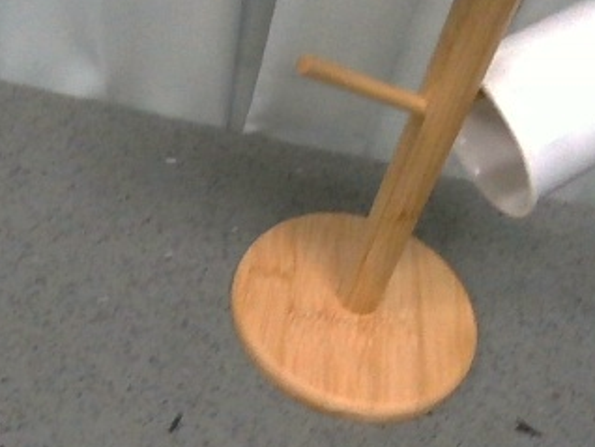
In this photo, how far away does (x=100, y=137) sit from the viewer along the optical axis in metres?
0.464

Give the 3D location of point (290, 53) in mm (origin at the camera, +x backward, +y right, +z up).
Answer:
(-440, -5, 97)

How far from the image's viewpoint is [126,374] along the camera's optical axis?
1.130 ft

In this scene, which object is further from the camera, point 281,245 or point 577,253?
point 577,253

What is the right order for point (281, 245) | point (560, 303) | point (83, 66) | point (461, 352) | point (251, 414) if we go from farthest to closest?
point (83, 66)
point (560, 303)
point (281, 245)
point (461, 352)
point (251, 414)

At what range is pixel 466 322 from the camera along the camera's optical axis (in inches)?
15.75

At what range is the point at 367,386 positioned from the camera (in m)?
0.357

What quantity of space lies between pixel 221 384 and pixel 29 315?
102 mm

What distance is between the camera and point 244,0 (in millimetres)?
442

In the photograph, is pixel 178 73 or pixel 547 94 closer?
pixel 547 94

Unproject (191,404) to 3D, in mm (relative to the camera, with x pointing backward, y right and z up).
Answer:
(-341, -49, -84)

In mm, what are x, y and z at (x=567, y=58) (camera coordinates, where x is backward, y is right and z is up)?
(-300, 103, 62)

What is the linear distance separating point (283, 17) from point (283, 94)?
0.057 m

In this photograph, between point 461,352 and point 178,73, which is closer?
point 461,352

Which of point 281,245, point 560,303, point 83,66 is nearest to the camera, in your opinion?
point 281,245

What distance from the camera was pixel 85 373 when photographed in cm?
34.0

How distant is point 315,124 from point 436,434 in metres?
0.215

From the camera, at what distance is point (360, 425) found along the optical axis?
0.354m

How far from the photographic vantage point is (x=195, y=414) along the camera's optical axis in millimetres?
338

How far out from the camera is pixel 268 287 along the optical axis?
0.388 meters

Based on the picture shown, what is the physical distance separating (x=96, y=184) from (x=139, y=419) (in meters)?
0.160

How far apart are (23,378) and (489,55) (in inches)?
9.46

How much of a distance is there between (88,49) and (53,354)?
21.2cm
